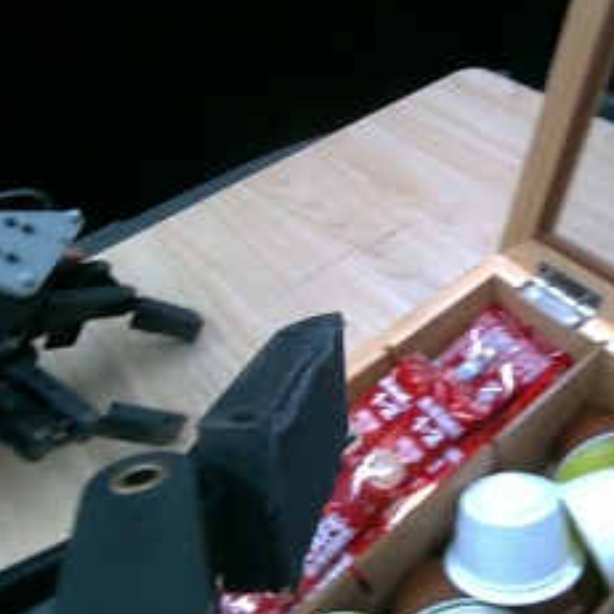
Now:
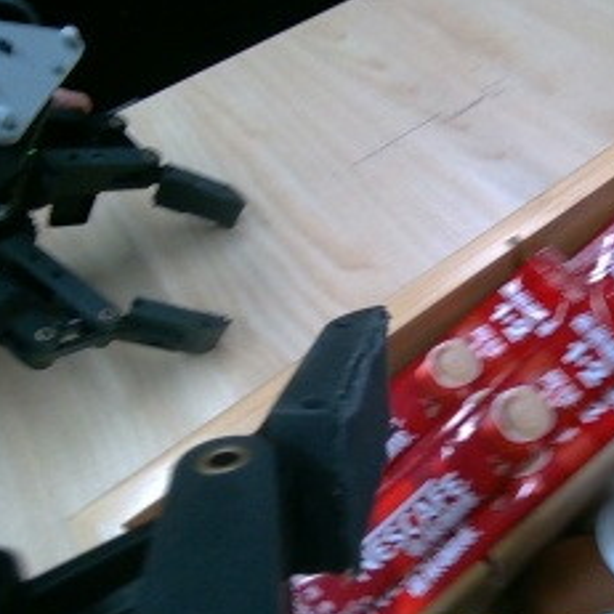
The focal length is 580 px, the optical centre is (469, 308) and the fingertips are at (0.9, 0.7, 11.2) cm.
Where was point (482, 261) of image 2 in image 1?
[366, 362]
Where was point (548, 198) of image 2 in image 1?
[416, 314]
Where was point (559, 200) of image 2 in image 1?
[423, 316]
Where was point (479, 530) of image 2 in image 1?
[355, 555]
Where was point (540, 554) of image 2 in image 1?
[407, 573]
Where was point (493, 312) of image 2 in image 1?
[373, 399]
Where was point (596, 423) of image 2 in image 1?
[436, 473]
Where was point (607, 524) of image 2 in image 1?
[451, 548]
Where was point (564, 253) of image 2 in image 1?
[431, 353]
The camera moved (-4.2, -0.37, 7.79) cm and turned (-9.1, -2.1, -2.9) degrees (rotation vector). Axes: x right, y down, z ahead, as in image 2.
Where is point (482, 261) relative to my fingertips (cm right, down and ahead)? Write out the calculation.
Same point in image 1: (366, 362)
Lens distortion: small
Corrected for the turn = (366, 362) rotated by (9.1, 2.1, 2.9) degrees = (388, 265)
Parallax in x = 388 - 482 = -94 px
Pixels from centre = 388 - 469 = -81 px
Depth = (focal length * move right - pixels from centre * move ahead) / parallax = (580 * (-4.2) - (-81) * 7.79) / (-94) = (-2436 - (-630.99)) / (-94) = -1805.01 / (-94) = 19.2 cm
Right of the camera = (x - centre x) * depth / focal length = (482 - 469) * 19.2 / 580 = 0.4 cm
Down from the camera = (y - centre y) * depth / focal length = (261 - 308) * 19.2 / 580 = -1.6 cm
From the fingertips = (right, down, depth) - fingertips = (0.4, -1.6, 19.2) - (0.9, 0.7, 11.2) = (-0.5, -2.3, 8.0) cm
Would closing now pinch that exact spot? no
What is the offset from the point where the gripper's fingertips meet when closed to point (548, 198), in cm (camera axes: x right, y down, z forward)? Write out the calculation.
Same point in image 1: (416, 314)
Lens distortion: small
Corrected for the turn = (416, 314) rotated by (9.1, 2.1, 2.9) degrees = (439, 219)
Parallax in x = 439 - 548 = -109 px
Pixels from centre = 439 - 469 = -30 px
Depth = (focal length * move right - pixels from centre * move ahead) / parallax = (580 * (-4.2) - (-30) * 7.79) / (-109) = (-2436 - (-233.7)) / (-109) = -2202.3 / (-109) = 20.2 cm
Right of the camera = (x - centre x) * depth / focal length = (548 - 469) * 20.2 / 580 = 2.8 cm
Down from the camera = (y - centre y) * depth / focal length = (198 - 308) * 20.2 / 580 = -3.8 cm
From the fingertips = (right, down, depth) - fingertips = (2.8, -3.8, 20.2) - (0.9, 0.7, 11.2) = (1.9, -4.5, 9.0) cm
Would closing now pinch that exact spot? no
